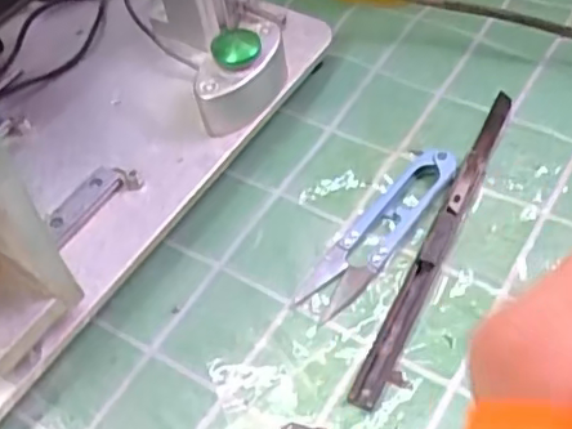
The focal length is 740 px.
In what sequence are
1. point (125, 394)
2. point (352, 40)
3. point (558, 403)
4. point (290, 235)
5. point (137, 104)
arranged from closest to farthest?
1. point (558, 403)
2. point (125, 394)
3. point (290, 235)
4. point (137, 104)
5. point (352, 40)

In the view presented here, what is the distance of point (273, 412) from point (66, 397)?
8.6 cm

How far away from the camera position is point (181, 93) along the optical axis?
1.237 feet

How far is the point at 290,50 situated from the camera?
1.273 ft

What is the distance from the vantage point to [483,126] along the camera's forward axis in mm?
366

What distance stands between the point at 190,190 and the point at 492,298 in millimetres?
143

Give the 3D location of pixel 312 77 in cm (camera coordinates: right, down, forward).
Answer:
(1.4, -7.2, 39.3)

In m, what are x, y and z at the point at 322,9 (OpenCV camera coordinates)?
(0.023, -0.128, 0.464)

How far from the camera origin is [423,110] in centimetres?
38.1

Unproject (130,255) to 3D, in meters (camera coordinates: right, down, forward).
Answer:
(-0.066, 0.018, 0.323)

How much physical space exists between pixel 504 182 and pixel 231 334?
146mm

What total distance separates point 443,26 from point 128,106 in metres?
0.18

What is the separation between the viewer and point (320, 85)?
1.286 feet

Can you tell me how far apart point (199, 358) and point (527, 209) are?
0.16m

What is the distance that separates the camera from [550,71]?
0.39 m

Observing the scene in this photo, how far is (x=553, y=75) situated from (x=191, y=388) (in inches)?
9.59

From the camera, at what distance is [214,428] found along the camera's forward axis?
0.953 ft

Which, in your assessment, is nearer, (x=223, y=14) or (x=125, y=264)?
(x=125, y=264)

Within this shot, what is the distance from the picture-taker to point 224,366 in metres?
0.30

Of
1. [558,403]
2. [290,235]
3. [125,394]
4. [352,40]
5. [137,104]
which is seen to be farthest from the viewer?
[352,40]

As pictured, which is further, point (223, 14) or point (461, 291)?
point (223, 14)

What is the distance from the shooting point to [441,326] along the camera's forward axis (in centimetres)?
30.3

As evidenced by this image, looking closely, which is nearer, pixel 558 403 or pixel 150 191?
pixel 558 403
